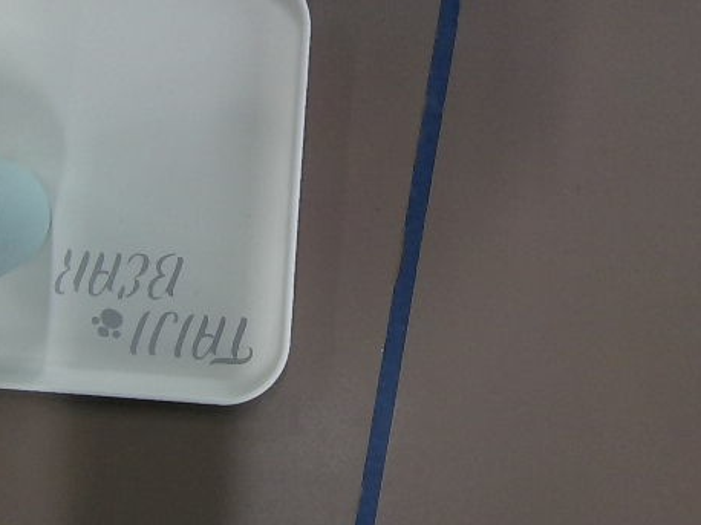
- Next, the distance between point (288, 484) and the tray at pixel (173, 63).
a. 464 millimetres b. 955 millimetres c. 226 millimetres d. 110 millimetres
- c
- Next, the distance between point (400, 293) and point (642, 481).
a. 159 millimetres b. 286 millimetres
- a
- Next, the distance between point (365, 14) and point (294, 115).
a. 62 millimetres b. 33 millimetres c. 116 millimetres d. 218 millimetres
- a
- Next, the distance between point (40, 32) and point (403, 146).
a. 194 millimetres b. 276 millimetres c. 394 millimetres
- a
- how far away is point (403, 146) from the camera in this shot
a. 668 millimetres b. 360 millimetres c. 1240 millimetres
- b
- please estimate depth for the tray at pixel (173, 63)
a. 734 millimetres b. 508 millimetres c. 1062 millimetres d. 351 millimetres
- d
- In this picture, how far from the camera is point (365, 14)?
a. 1035 millimetres b. 604 millimetres c. 353 millimetres d. 206 millimetres
- c
- What's the depth to point (400, 293)?
a. 222 millimetres b. 608 millimetres c. 367 millimetres d. 134 millimetres
- c
